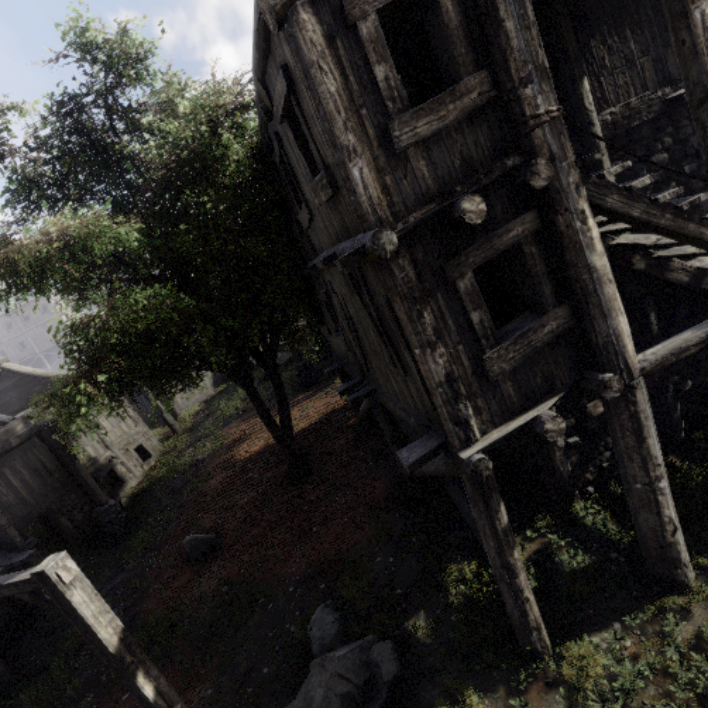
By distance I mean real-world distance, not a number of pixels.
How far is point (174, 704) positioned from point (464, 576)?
16.6 ft

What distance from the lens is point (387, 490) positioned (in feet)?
36.8

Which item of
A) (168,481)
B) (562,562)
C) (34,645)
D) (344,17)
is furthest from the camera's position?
(168,481)

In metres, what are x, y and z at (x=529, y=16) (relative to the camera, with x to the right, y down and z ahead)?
(1.86, -3.55, 5.02)

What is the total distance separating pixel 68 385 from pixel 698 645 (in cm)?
1055

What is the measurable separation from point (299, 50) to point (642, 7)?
252 inches

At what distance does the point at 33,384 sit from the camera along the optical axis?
2217 centimetres

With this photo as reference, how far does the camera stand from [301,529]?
39.0 feet

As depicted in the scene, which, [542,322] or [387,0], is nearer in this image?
[387,0]

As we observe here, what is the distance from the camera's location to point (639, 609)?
6.34 meters

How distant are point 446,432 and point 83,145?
9.38 metres

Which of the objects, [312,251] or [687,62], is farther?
[312,251]

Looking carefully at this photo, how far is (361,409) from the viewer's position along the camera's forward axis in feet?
43.5

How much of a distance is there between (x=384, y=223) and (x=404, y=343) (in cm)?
147

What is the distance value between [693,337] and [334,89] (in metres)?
5.40

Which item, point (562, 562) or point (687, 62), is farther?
point (562, 562)

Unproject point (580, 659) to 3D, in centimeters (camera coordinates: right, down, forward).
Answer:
(314, 425, 598)

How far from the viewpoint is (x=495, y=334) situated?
5548 millimetres

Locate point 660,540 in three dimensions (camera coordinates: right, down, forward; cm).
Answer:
(432, 264, 618)

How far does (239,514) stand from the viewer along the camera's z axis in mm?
14233

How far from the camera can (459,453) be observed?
18.2 ft

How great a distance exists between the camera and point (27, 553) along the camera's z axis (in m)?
12.3

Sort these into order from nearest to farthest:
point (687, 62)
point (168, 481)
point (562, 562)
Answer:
point (687, 62)
point (562, 562)
point (168, 481)
